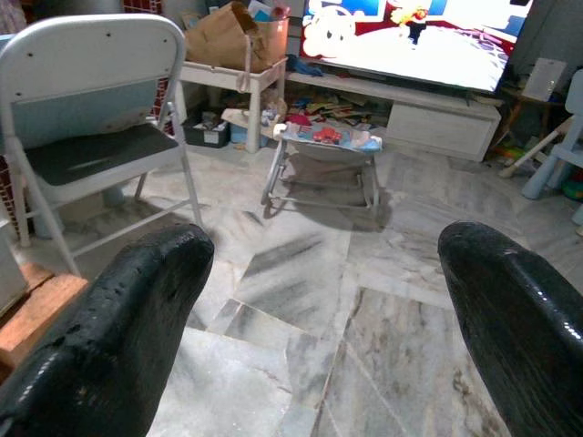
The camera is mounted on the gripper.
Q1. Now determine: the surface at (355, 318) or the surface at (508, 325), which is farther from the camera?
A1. surface at (355, 318)

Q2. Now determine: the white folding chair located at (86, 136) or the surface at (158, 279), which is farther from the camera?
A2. white folding chair located at (86, 136)

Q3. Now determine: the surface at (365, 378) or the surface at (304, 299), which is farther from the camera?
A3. surface at (304, 299)

